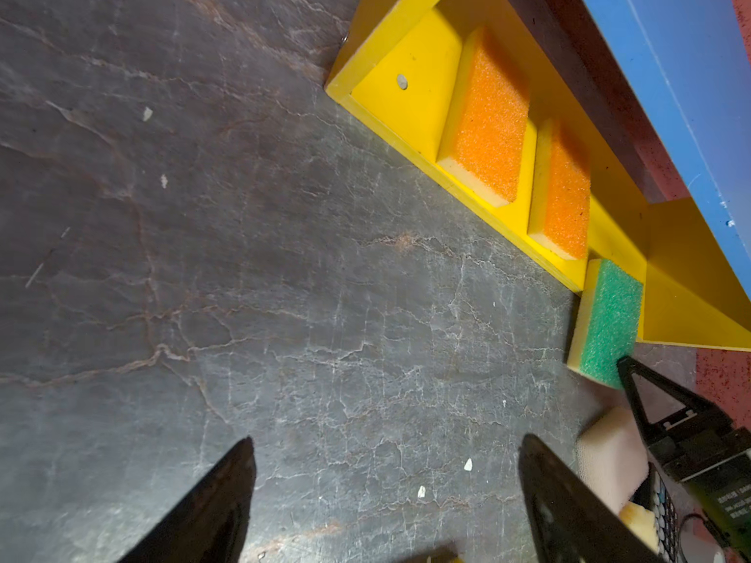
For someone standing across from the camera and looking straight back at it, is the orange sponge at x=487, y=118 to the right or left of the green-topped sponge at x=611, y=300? Right.
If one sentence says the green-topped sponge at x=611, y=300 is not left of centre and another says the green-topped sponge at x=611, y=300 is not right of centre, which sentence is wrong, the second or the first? The second.
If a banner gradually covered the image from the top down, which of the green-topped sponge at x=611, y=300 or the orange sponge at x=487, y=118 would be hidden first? The orange sponge.
